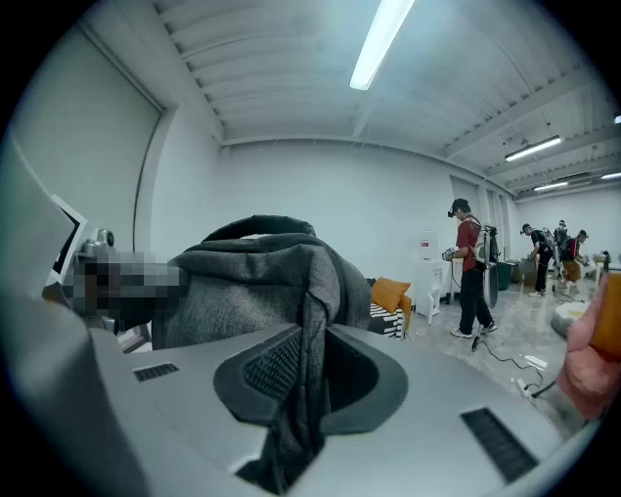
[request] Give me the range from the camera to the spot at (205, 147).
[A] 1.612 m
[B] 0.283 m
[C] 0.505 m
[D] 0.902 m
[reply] A
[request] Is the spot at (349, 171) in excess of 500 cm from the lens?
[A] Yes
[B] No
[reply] B
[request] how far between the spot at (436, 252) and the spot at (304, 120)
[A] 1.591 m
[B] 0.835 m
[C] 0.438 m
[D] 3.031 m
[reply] D
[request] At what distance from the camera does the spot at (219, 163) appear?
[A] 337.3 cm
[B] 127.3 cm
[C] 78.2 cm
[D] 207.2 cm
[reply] D
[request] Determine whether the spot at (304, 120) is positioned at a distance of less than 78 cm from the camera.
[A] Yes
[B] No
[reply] B
